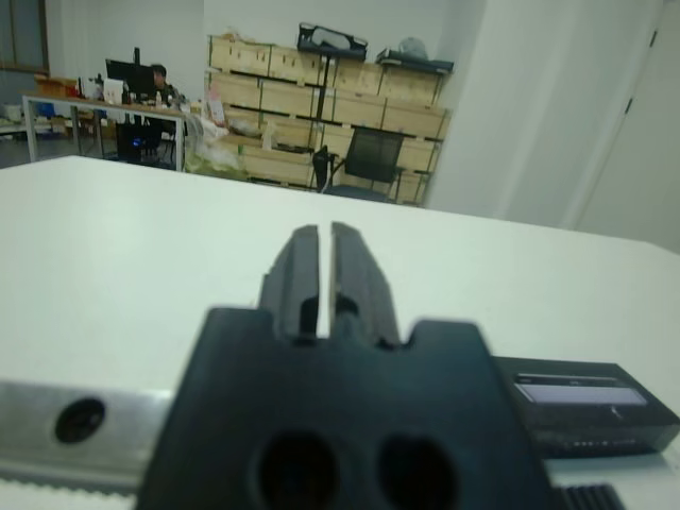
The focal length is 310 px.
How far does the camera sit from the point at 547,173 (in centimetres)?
255.4

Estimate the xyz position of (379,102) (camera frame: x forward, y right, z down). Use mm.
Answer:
(2782, 518, -1368)

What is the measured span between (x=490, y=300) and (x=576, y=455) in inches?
7.53

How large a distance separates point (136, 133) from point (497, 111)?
3614 mm

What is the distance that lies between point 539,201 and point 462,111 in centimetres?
99.7

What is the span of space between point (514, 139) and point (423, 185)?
2.579 ft

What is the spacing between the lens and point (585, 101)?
238.5cm

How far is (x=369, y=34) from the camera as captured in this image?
2.982m

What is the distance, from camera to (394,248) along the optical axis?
0.453 meters

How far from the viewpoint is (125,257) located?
1.008 feet

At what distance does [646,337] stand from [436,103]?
3.147 meters

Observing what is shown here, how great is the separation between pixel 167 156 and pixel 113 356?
375.0 centimetres

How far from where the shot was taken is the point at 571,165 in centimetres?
252.2

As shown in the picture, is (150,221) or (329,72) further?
(329,72)

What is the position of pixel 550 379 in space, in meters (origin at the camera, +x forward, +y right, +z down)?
(0.196, 0.144, 0.078)

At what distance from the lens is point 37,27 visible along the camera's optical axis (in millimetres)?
3664

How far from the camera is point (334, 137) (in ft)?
9.491

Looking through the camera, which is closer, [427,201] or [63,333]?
[63,333]

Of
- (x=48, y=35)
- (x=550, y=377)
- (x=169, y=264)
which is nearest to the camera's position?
(x=550, y=377)

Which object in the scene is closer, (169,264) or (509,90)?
(169,264)

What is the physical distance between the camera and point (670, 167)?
2.036m

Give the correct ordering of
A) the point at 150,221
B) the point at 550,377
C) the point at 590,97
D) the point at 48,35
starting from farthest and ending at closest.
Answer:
the point at 48,35, the point at 590,97, the point at 150,221, the point at 550,377

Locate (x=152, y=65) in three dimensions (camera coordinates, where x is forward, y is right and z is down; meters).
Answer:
(3.642, -1.974, -2.236)
